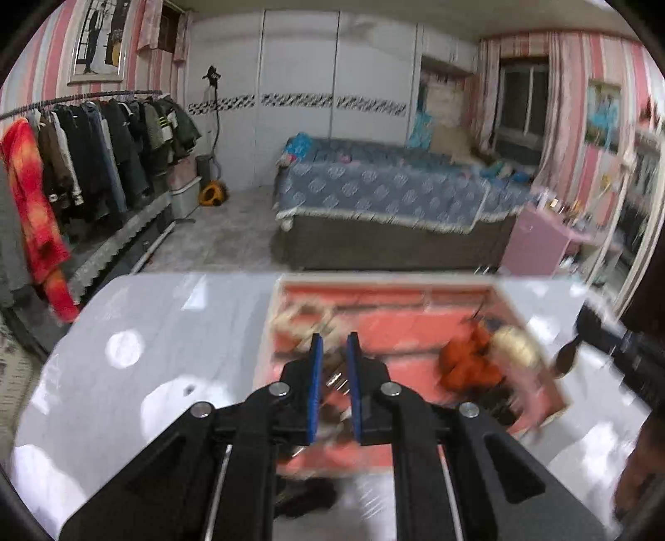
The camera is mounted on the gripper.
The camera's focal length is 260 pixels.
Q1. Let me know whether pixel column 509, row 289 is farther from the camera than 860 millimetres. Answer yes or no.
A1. No.

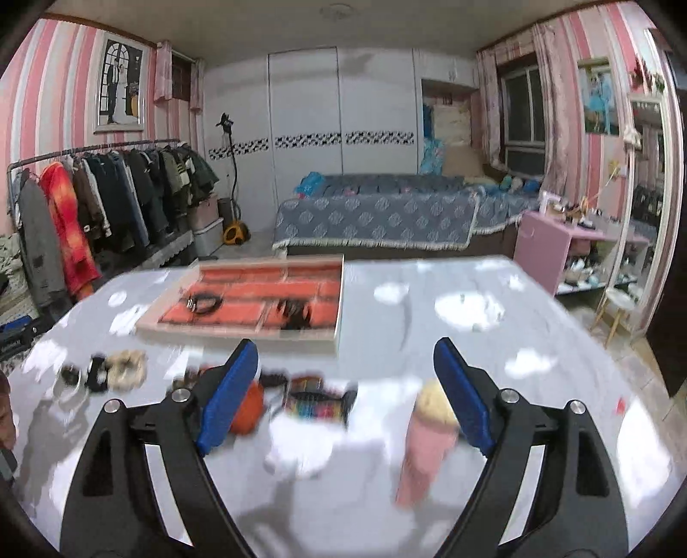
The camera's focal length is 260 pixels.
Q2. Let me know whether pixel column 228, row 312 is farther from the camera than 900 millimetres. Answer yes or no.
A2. No.

